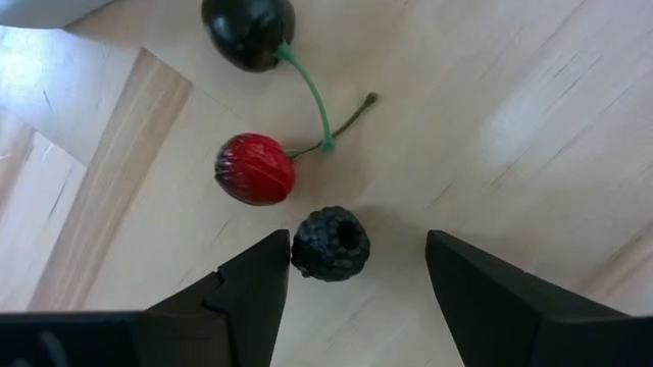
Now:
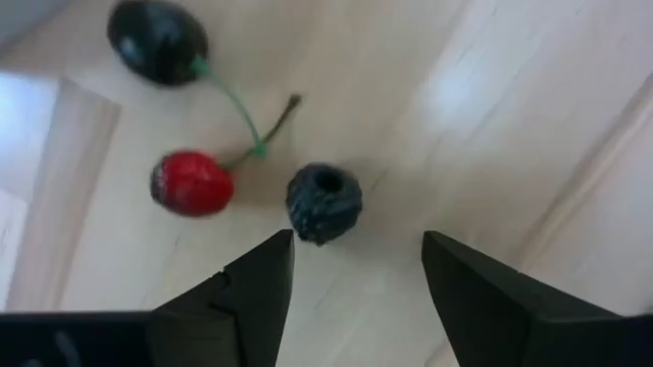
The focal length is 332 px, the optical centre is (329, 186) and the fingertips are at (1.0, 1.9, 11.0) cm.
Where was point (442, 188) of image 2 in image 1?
[508, 209]
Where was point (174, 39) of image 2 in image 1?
[267, 21]
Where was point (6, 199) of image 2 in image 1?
[68, 159]
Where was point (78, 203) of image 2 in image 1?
[133, 174]
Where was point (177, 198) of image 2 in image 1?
[240, 180]
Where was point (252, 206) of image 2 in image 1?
[310, 203]
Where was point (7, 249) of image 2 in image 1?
[57, 215]
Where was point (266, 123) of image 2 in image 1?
[339, 118]
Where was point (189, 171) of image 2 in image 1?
[256, 154]
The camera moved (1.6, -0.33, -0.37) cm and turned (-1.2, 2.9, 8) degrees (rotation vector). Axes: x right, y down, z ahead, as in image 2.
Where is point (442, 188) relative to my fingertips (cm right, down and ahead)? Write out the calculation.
Match in image 1: (508, 209)
Lens distortion: small
Corrected for the turn = (508, 209) rotated by (1.2, -2.9, -8) degrees = (488, 178)
Shift in x = 488 − 442 = 46 px
Pixels from centre = 488 − 329 = 159 px
Depth = (focal length × move right − pixels from centre × move ahead) ÷ shift = (332 × 1.6 − 159 × (-0.37)) ÷ 46 = (531.2 − (-58.83)) ÷ 46 = 590.03 ÷ 46 = 12.8 cm
Right of the camera = (x − centre x) × depth ÷ focal length = (442 − 329) × 12.8 ÷ 332 = 4.4 cm
Down from the camera = (y − centre y) × depth ÷ focal length = (188 − 186) × 12.8 ÷ 332 = 0.1 cm
From the fingertips = (right, down, depth) − fingertips = (4.4, 0.1, 12.8) − (1.0, 1.9, 11.0) = (3.4, -1.8, 1.8) cm
Would the fingertips close on that exact spot? no
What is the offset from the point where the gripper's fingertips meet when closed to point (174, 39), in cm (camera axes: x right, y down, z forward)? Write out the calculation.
Match in image 1: (267, 21)
Lens distortion: small
Corrected for the turn = (267, 21) rotated by (1.2, -2.9, -8) degrees = (225, 22)
Shift in x = 225 − 174 = 51 px
Pixels from centre = 225 − 329 = -104 px
Depth = (focal length × move right − pixels from centre × move ahead) ÷ shift = (332 × 1.6 − (-104) × (-0.37)) ÷ 51 = (531.2 − 38.48) ÷ 51 = 492.72 ÷ 51 = 9.7 cm
Right of the camera ≈ -4.6 cm
Down from the camera ≈ -4.4 cm
From the fingertips = (right, down, depth) − fingertips = (-4.6, -4.4, 9.7) − (1.0, 1.9, 11.0) = (-5.6, -6.3, -1.3) cm
Would the fingertips close on that exact spot? no
